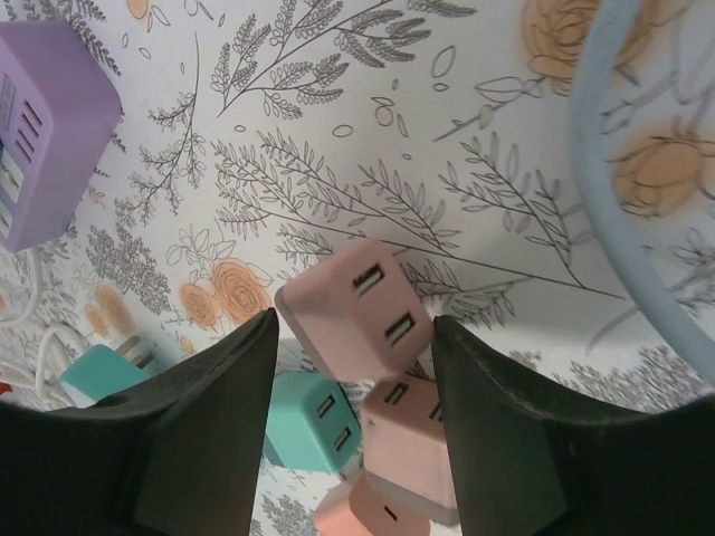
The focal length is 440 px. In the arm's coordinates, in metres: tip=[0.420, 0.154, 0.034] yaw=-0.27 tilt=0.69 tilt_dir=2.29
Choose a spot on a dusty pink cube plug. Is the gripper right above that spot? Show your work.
Dusty pink cube plug: at (352, 296)
Going straight down, the gripper lands at: (354, 322)
Gap right in the picture ≈ 0.006 m
Gap up in the picture ≈ 0.018 m
Picture right, in the arm's axes = (cos(yaw), sin(yaw)) = (cos(-0.27), sin(-0.27)) = (0.964, -0.267)
Picture up, in the arm's axes = (-sin(yaw), cos(yaw)) = (0.267, 0.964)
Move = gap right × picture right + gap up × picture up = 0.006 × (0.964, -0.267) + 0.018 × (0.267, 0.964) = (0.011, 0.016) m
New position = tip + move = (0.420, 0.154) + (0.011, 0.016) = (0.431, 0.170) m
Length of the move = √(0.011² + 0.016²) = 0.019 m
Lined up (within 0.02 m)? 0.019 < 0.02, so yes
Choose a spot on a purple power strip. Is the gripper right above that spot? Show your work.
Purple power strip: at (45, 134)
Going straight down, the gripper lands at: (354, 322)
Gap right in the picture ≈ -0.151 m
Gap up in the picture ≈ 0.046 m
Picture right, in the arm's axes = (cos(yaw), sin(yaw)) = (cos(-0.27), sin(-0.27)) = (0.964, -0.267)
Picture up, in the arm's axes = (-sin(yaw), cos(yaw)) = (0.267, 0.964)
Move = gap right × picture right + gap up × picture up = -0.151 × (0.964, -0.267) + 0.046 × (0.267, 0.964) = (-0.133, 0.085) m
New position = tip + move = (0.420, 0.154) + (-0.133, 0.085) = (0.287, 0.239) m
Length of the move = √((-0.133)² + 0.085²) = 0.158 m
Lined up (within 0.02 m)? 0.158 ≥ 0.02, so no
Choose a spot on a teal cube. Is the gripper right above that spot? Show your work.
Teal cube: at (311, 430)
Going straight down, the gripper lands at: (354, 322)
Gap right in the picture ≈ -0.019 m
Gap up in the picture ≈ -0.062 m
Picture right, in the arm's axes = (cos(yaw), sin(yaw)) = (cos(-0.27), sin(-0.27)) = (0.964, -0.267)
Picture up, in the arm's axes = (-sin(yaw), cos(yaw)) = (0.267, 0.964)
Move = gap right × picture right + gap up × picture up = -0.019 × (0.964, -0.267) + (-0.062) × (0.267, 0.964) = (-0.035, -0.055) m
New position = tip + move = (0.420, 0.154) + (-0.035, -0.055) = (0.385, 0.099) m
Length of the move = √((-0.035)² + (-0.055)²) = 0.065 m
Lined up (within 0.02 m)? 0.065 ≥ 0.02, so no
